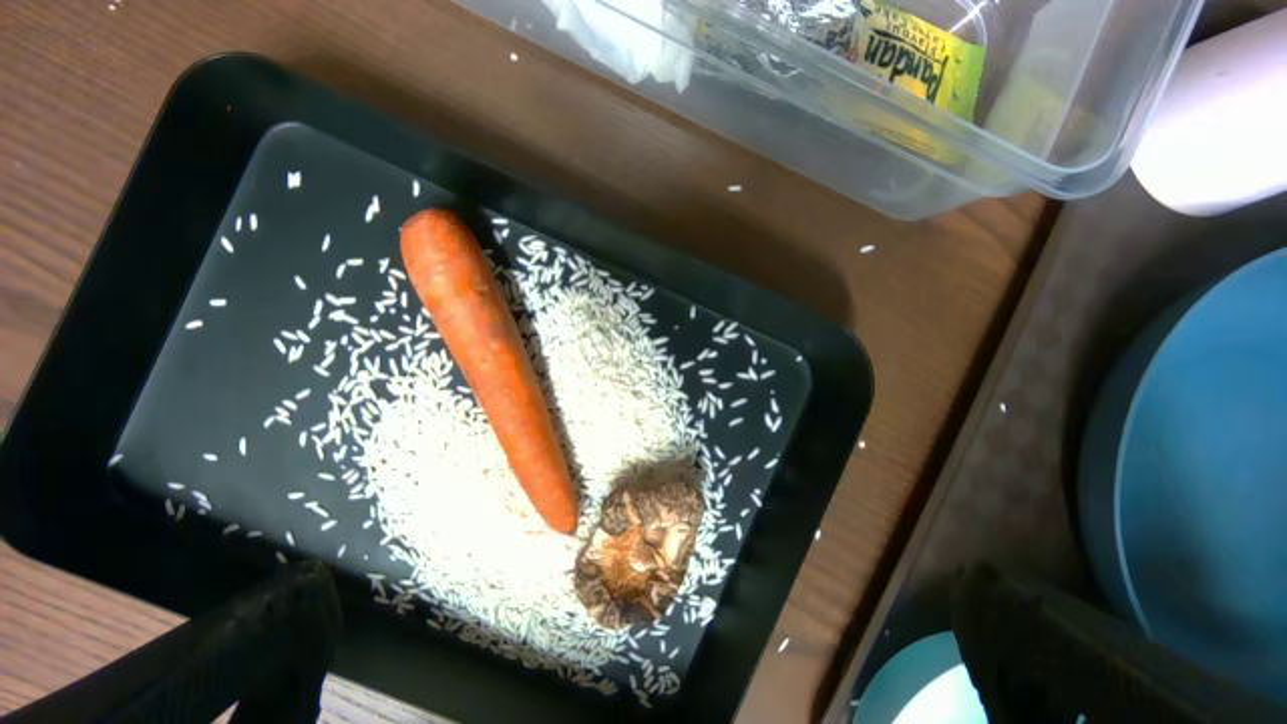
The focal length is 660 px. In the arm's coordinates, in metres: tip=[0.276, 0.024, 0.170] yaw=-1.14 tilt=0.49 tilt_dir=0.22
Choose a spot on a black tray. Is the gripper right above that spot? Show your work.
Black tray: pixel (153, 389)
Where the gripper would land: (597, 452)
Error right in the picture ~ -0.176 m
Error up in the picture ~ 0.025 m
Picture right, in the arm's axes = (cos(yaw), sin(yaw)) = (cos(-1.14), sin(-1.14)) = (0.418, -0.909)
Picture up, in the arm's axes = (-sin(yaw), cos(yaw)) = (0.909, 0.418)
Move = error right * picture right + error up * picture up = -0.176 * (0.418, -0.909) + 0.025 * (0.909, 0.418) = (-0.051, 0.170) m
New position = tip + move = (0.276, 0.024) + (-0.051, 0.170) = (0.225, 0.194) m
Length of the move = sqrt((-0.051)**2 + 0.170**2) = 0.177 m
Lined up (within 0.02 m)? 0.177 >= 0.02, so no
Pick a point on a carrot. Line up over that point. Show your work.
Carrot: pixel (445, 260)
Where the gripper would land: (597, 452)
Error right in the picture ~ -0.058 m
Error up in the picture ~ 0.074 m
Picture right, in the arm's axes = (cos(yaw), sin(yaw)) = (cos(-1.14), sin(-1.14)) = (0.418, -0.909)
Picture up, in the arm's axes = (-sin(yaw), cos(yaw)) = (0.909, 0.418)
Move = error right * picture right + error up * picture up = -0.058 * (0.418, -0.909) + 0.074 * (0.909, 0.418) = (0.043, 0.084) m
New position = tip + move = (0.276, 0.024) + (0.043, 0.084) = (0.319, 0.108) m
Length of the move = sqrt(0.043**2 + 0.084**2) = 0.094 m
Lined up already (within 0.02 m)? 0.094 >= 0.02, so no
